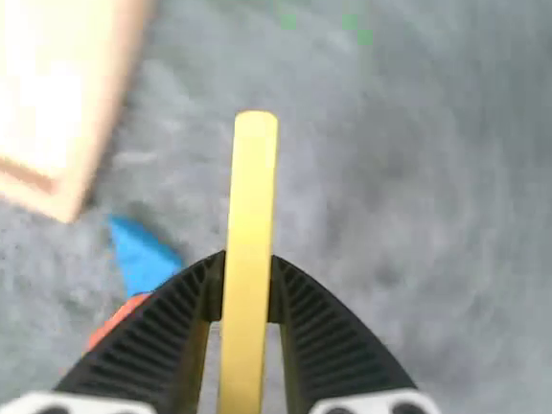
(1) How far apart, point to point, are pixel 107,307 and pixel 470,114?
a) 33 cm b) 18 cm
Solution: b) 18 cm
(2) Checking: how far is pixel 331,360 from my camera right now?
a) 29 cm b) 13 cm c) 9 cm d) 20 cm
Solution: c) 9 cm
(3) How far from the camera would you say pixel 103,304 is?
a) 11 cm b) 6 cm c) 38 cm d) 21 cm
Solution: d) 21 cm
